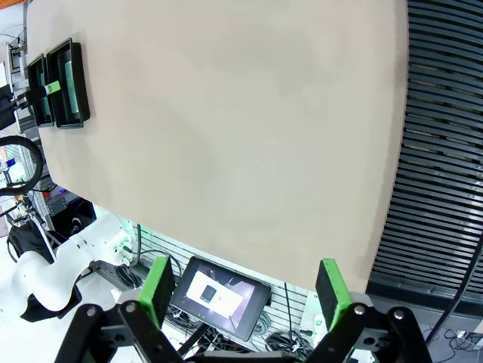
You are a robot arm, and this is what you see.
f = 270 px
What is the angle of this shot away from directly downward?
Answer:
38°.
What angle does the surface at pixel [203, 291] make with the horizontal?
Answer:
57°.
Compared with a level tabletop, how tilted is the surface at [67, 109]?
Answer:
21°.
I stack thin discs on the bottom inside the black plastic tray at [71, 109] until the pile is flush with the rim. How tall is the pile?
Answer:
26 mm.
